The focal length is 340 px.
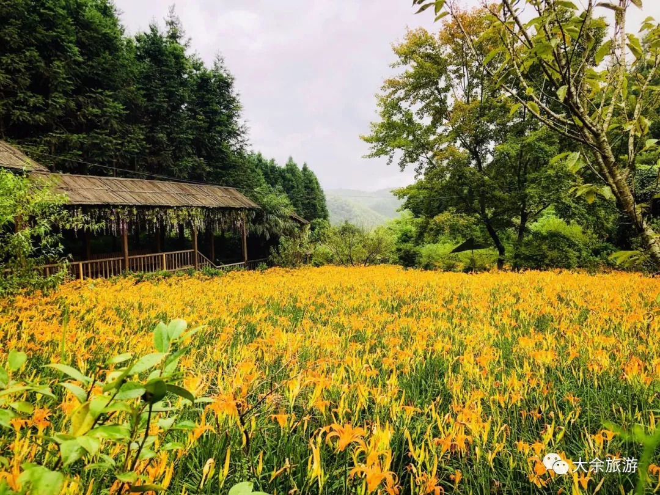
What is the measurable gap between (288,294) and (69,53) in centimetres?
2203

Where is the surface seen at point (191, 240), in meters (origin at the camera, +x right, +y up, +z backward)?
(-10.33, 0.52, -25.61)

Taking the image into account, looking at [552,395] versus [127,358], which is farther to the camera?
[552,395]

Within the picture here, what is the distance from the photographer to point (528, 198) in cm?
1298

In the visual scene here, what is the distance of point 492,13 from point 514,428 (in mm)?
2002

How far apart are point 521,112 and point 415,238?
6575 millimetres

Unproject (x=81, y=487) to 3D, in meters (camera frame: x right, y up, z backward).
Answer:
(-0.93, -0.90, -1.28)

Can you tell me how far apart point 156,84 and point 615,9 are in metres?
28.2

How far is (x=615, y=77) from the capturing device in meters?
1.60

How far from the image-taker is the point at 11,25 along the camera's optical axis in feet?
58.1

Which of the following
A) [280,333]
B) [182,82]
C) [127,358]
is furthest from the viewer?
[182,82]

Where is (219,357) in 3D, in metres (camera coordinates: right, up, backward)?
(-0.83, -0.83, -2.59)

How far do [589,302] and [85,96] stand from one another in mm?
25675

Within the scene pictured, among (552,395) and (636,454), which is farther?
(552,395)

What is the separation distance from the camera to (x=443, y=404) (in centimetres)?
224

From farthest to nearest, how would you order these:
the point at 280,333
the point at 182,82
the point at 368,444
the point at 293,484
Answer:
the point at 182,82 → the point at 280,333 → the point at 368,444 → the point at 293,484

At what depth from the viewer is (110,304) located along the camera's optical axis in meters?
5.09

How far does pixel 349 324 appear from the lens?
162 inches

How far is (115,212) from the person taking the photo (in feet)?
43.2

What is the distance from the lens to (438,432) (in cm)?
200

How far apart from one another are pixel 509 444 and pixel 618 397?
3.20 ft

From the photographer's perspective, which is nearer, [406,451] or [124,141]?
[406,451]

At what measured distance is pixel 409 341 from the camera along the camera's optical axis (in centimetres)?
305
